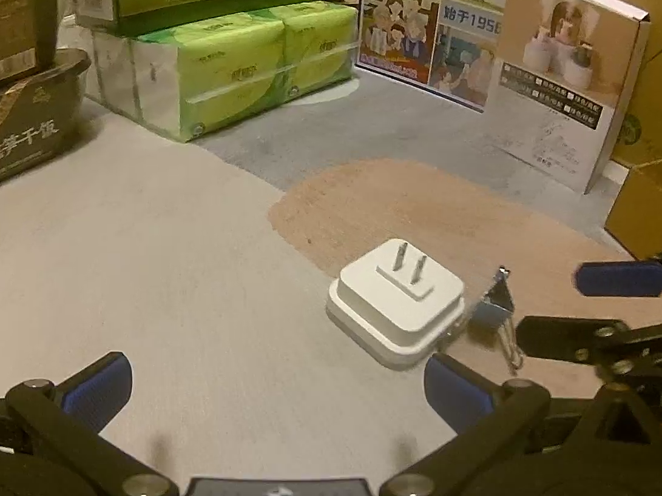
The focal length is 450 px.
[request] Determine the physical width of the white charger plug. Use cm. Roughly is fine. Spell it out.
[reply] Six centimetres
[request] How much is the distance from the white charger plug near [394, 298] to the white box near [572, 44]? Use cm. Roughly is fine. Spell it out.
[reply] Thirty centimetres
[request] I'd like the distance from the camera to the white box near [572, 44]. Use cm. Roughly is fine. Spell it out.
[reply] Thirty-one centimetres
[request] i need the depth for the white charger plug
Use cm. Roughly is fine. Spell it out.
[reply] Twenty-three centimetres
